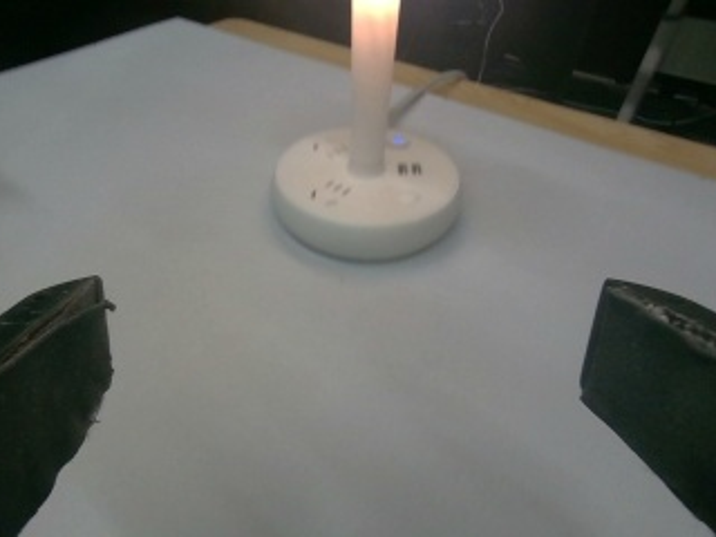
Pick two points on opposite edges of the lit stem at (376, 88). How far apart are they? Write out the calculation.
Real size ≈ 1.9 cm
Edge pixels: (355, 88), (391, 88)
Size in the image = 391 - 355 = 36 px
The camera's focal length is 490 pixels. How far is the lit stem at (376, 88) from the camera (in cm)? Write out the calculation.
Distance = focal length · real size / size in the image = 490 · 1.9 / 36 = 25.9 cm
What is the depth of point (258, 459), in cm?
20.2
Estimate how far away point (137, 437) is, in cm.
21.1
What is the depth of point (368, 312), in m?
0.260
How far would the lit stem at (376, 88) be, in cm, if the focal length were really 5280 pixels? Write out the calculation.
Distance = focal length · real size / size in the image = 5280 · 1.9 / 36 = 278.7 cm
